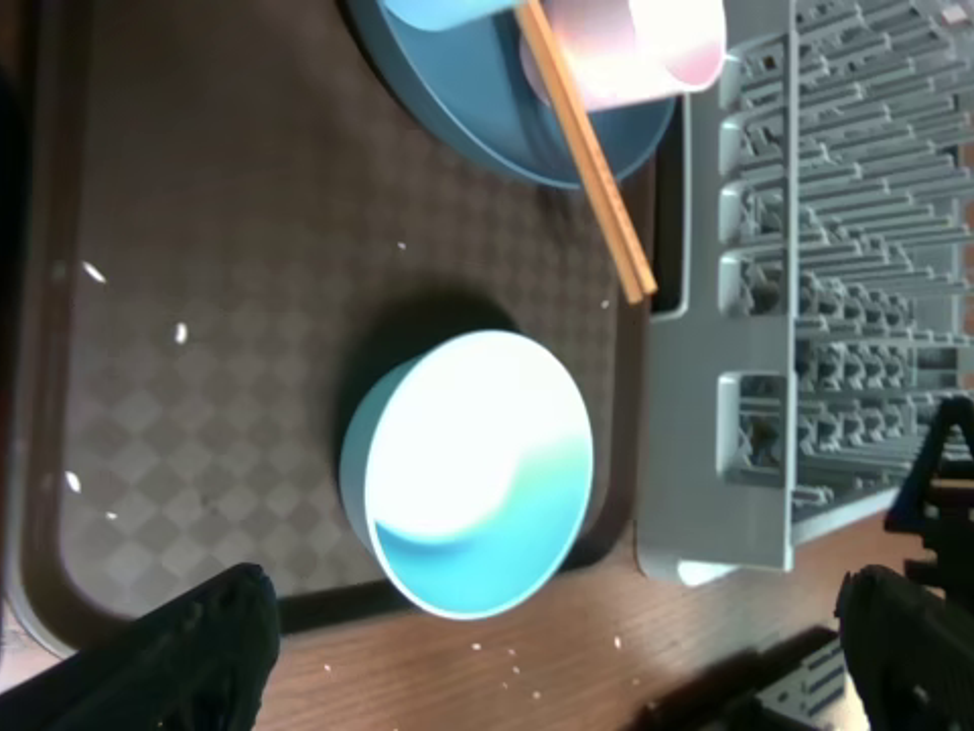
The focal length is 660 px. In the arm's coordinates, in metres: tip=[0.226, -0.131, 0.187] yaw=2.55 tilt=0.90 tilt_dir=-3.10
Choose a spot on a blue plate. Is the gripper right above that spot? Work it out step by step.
Blue plate: pixel (451, 72)
Spot straight below the gripper: (160, 466)
Offset right in the image ≈ 0.117 m
Offset up in the image ≈ 0.180 m
Image right, in the arm's axes = (cos(yaw), sin(yaw)) = (cos(2.55), sin(2.55)) = (-0.830, 0.558)
Image up, in the arm's axes = (-sin(yaw), cos(yaw)) = (-0.558, -0.830)
Move = offset right × image right + offset up × image up = 0.117 × (-0.830, 0.558) + 0.180 × (-0.558, -0.830) = (-0.198, -0.084) m
Goal = tip + move = (0.226, -0.131) + (-0.198, -0.084) = (0.028, -0.215) m
Distance to move = √((-0.198)² + (-0.084)²) = 0.215 m
Lined up (within 0.02 m)? 0.215 ≥ 0.02, so no
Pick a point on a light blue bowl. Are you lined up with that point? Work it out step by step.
Light blue bowl: pixel (467, 439)
Spot straight below the gripper: (160, 466)
Offset right in the image ≈ 0.133 m
Offset up in the image ≈ 0.004 m
Image right, in the arm's axes = (cos(yaw), sin(yaw)) = (cos(2.55), sin(2.55)) = (-0.830, 0.558)
Image up, in the arm's axes = (-sin(yaw), cos(yaw)) = (-0.558, -0.830)
Move = offset right × image right + offset up × image up = 0.133 × (-0.830, 0.558) + 0.004 × (-0.558, -0.830) = (-0.113, 0.071) m
Goal = tip + move = (0.226, -0.131) + (-0.113, 0.071) = (0.113, -0.060) m
Distance to move = √((-0.113)² + 0.071²) = 0.133 m
Lined up (within 0.02 m)? 0.133 ≥ 0.02, so no
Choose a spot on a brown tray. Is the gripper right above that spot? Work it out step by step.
Brown tray: pixel (301, 244)
Spot straight below the gripper: (160, 466)
Offset right in the image ≈ 0.049 m
Offset up in the image ≈ 0.087 m
Image right, in the arm's axes = (cos(yaw), sin(yaw)) = (cos(2.55), sin(2.55)) = (-0.830, 0.558)
Image up, in the arm's axes = (-sin(yaw), cos(yaw)) = (-0.558, -0.830)
Move = offset right × image right + offset up × image up = 0.049 × (-0.830, 0.558) + 0.087 × (-0.558, -0.830) = (-0.089, -0.045) m
Goal = tip + move = (0.226, -0.131) + (-0.089, -0.045) = (0.137, -0.176) m
Distance to move = √((-0.089)² + (-0.045)²) = 0.100 m
Lined up (within 0.02 m)? 0.100 ≥ 0.02, so no
